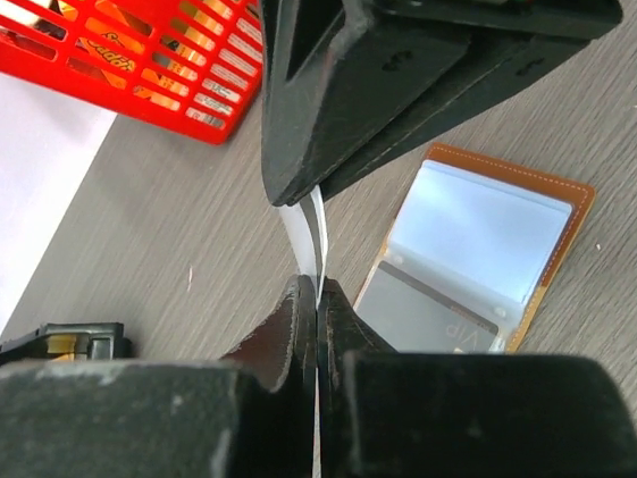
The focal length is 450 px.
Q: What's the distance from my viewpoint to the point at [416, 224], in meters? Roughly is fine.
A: Its depth is about 0.28m.
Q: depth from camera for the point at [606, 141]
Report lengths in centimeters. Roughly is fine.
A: I'd estimate 23cm.
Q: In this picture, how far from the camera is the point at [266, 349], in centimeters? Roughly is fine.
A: Roughly 9cm.
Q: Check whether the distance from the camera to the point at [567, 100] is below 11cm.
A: no
